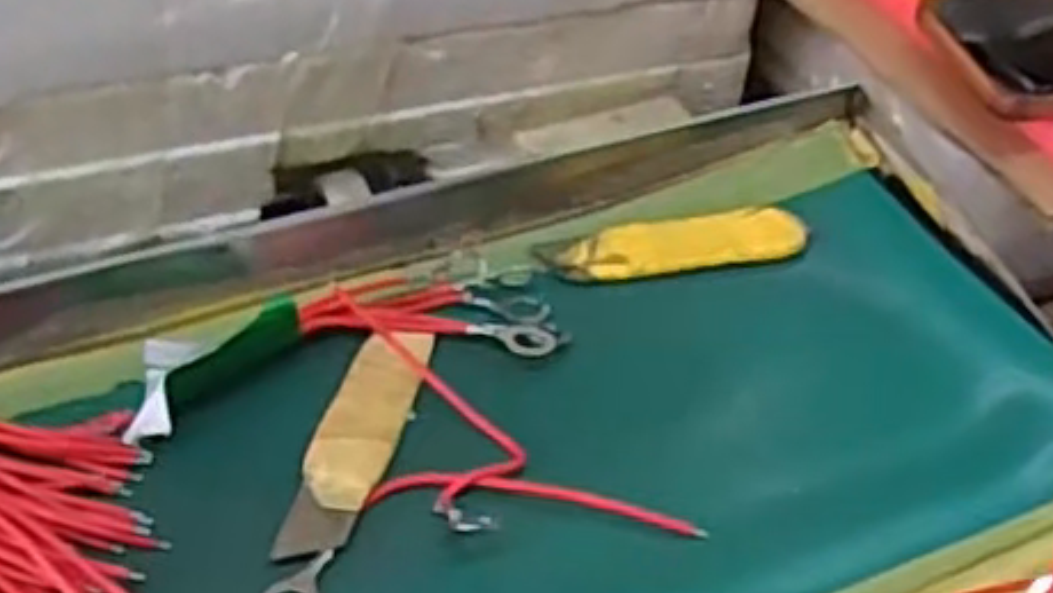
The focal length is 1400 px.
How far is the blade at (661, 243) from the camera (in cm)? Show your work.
Edge pixels: (545, 262), (807, 228)
Physical span ≈ 9.0 cm
Apparent span = √((807 − 545)² + (262 − 228)²) = 264 px
Depth = focal length × physical span ÷ apparent span = 1400 × 9.0 ÷ 264 = 47.7 cm
